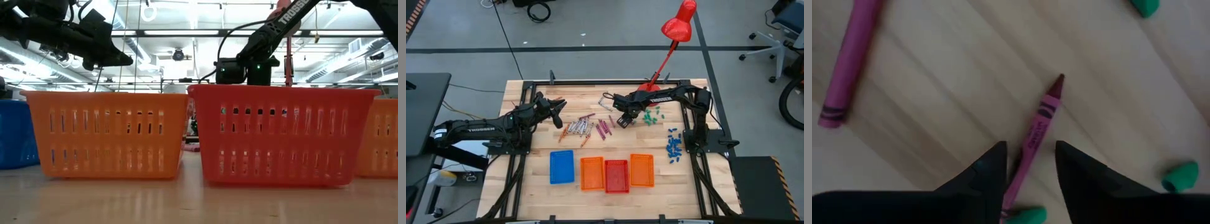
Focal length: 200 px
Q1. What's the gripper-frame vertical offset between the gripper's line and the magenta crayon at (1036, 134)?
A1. up by 0.9 centimetres

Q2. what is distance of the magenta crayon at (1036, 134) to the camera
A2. 10.3 centimetres

